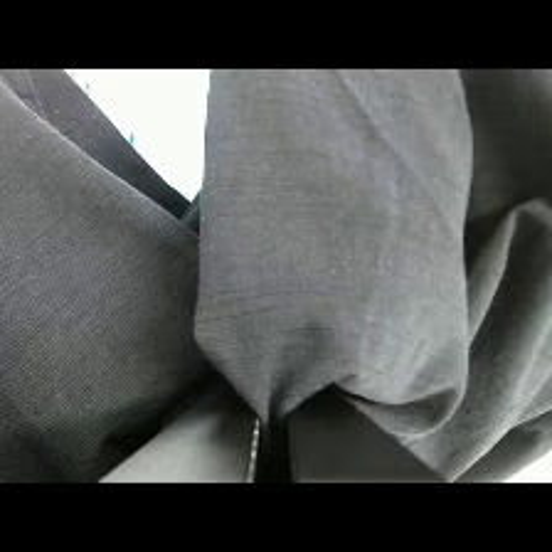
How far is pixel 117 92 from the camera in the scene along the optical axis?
0.225 meters
